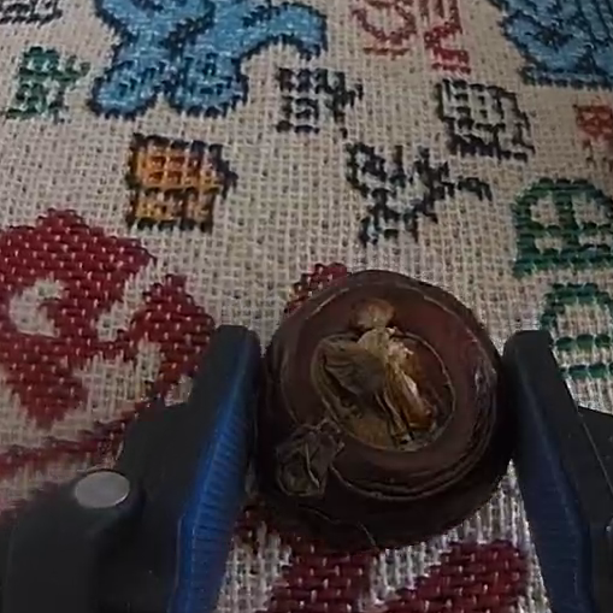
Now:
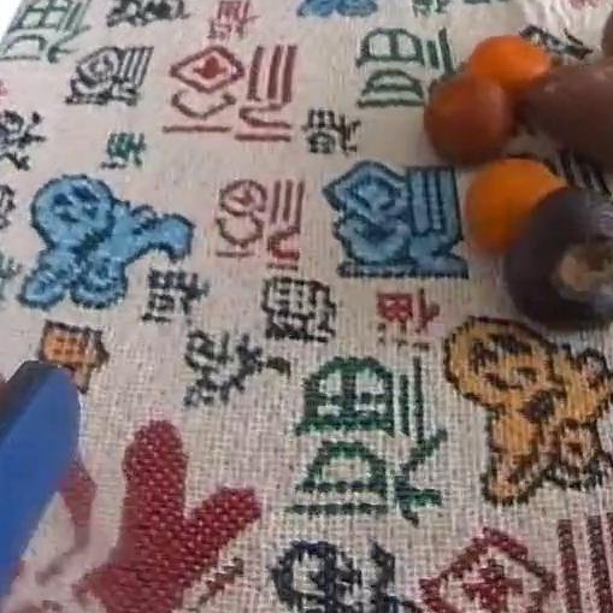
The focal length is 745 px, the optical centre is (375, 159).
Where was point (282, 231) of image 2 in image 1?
[440, 28]
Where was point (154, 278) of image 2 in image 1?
[284, 78]
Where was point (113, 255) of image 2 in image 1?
[220, 50]
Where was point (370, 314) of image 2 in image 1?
[570, 129]
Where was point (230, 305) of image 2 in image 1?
[395, 112]
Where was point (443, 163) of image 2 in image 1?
out of view
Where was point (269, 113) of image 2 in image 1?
out of view
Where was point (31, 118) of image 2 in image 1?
out of view
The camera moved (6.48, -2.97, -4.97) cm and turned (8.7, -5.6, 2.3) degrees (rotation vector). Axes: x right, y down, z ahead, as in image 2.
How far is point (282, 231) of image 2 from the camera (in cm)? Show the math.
Match in image 1: (440, 28)
Lens distortion: small
Without the rotation = (440, 28) rotated by (-8.7, 5.6, -2.3) degrees = (510, 138)
Disparity in x = 510 - 282 = 228 px
Pixels from centre = 510 - 375 = 135 px
Depth = (focal length * move right - pixels from centre * move ahead) / disparity = (745 * 6.48 - 135 * (-4.97)) / 228 = (4827.6 - (-670.95)) / 228 = 5498.55 / 228 = 24.1 cm
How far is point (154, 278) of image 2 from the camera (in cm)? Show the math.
Match in image 1: (284, 78)
Lens distortion: too large to triangulate
Depth ≈ 22.4 cm
